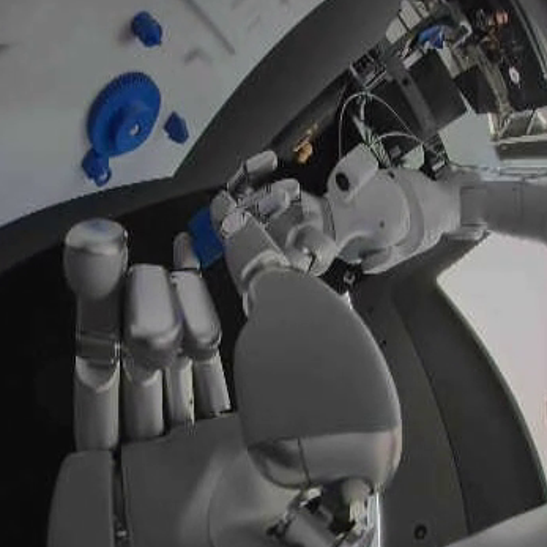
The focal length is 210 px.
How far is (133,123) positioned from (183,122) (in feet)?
0.248

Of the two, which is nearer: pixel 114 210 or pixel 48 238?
pixel 48 238

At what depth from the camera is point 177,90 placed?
15.2 cm

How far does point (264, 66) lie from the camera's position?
242mm

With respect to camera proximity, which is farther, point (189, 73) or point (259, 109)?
point (259, 109)

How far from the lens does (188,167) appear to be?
32.7 cm

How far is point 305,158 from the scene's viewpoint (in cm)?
213.8

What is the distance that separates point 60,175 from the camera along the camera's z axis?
99 mm

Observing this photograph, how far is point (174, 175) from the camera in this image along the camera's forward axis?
1.003 feet

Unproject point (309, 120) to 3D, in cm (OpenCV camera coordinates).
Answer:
(28.7, -86.2, 138.0)

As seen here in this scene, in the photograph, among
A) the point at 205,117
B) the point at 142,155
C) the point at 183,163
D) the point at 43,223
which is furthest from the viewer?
the point at 183,163

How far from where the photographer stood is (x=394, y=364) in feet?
6.402

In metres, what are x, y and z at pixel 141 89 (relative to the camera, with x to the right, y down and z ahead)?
(-0.083, -0.104, 0.105)

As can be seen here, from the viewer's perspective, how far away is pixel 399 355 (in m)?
1.973

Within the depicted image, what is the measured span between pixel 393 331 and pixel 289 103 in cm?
229.1

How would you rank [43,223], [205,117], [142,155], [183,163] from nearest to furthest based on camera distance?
[43,223] < [142,155] < [205,117] < [183,163]

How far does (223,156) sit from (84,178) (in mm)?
330

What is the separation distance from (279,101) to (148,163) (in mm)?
312

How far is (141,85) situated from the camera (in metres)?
0.103

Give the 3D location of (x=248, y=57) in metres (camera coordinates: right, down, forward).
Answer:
(-0.017, -0.192, 0.191)

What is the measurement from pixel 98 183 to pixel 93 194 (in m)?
0.062

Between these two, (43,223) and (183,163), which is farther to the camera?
(183,163)
